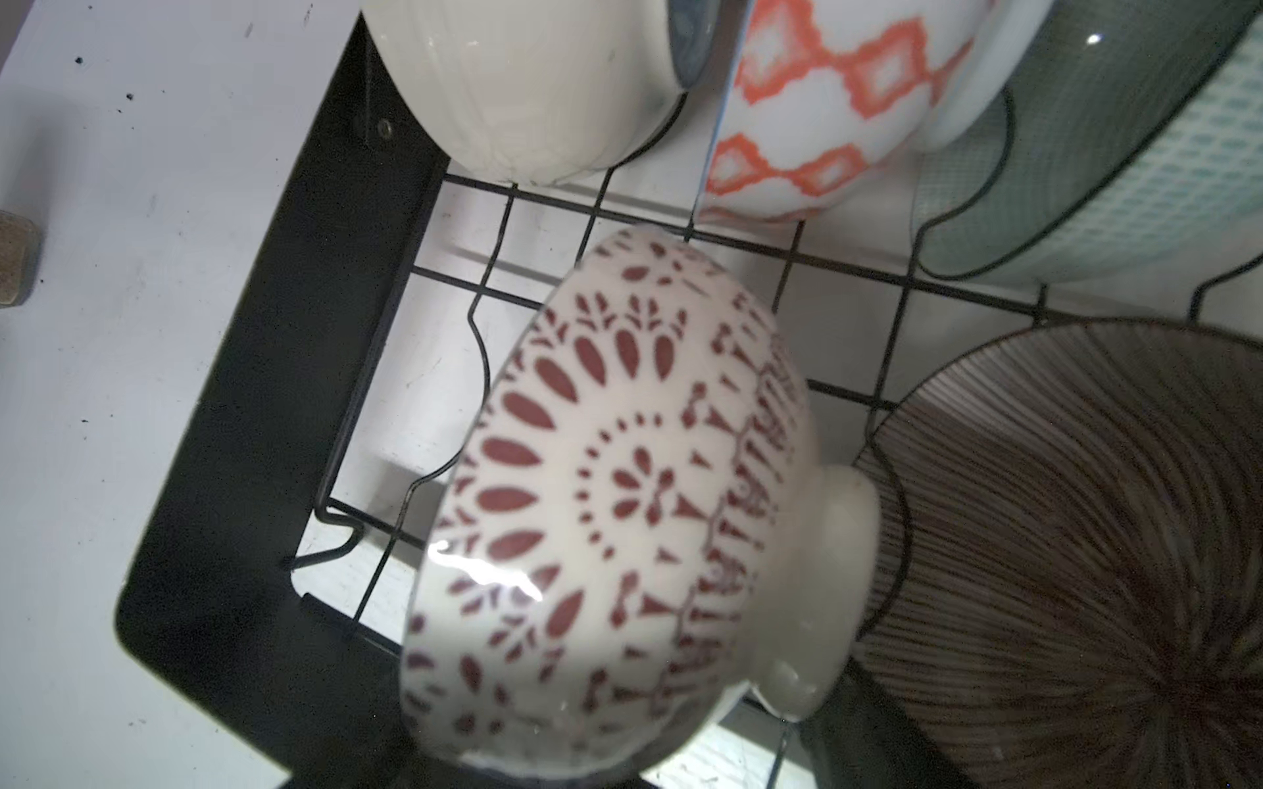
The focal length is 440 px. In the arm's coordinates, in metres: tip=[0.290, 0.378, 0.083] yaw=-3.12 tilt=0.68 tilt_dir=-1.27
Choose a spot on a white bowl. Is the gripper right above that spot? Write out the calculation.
White bowl: at (541, 86)
Spot straight below the gripper: (665, 572)
Offset right in the picture ~ -0.016 m
Offset up in the picture ~ 0.115 m
Picture right, in the arm's axes = (cos(yaw), sin(yaw)) = (cos(-3.12), sin(-3.12)) = (-1.000, -0.022)
Picture up, in the arm's axes = (-sin(yaw), cos(yaw)) = (0.022, -1.000)
Move = offset right * picture right + offset up * picture up = -0.016 * (-1.000, -0.022) + 0.115 * (0.022, -1.000) = (0.019, -0.115) m
Target = tip + move = (0.290, 0.378) + (0.019, -0.115) = (0.309, 0.263) m
Distance to move = sqrt(0.019**2 + (-0.115)**2) = 0.117 m
Lined up (within 0.02 m)? 0.117 >= 0.02, so no
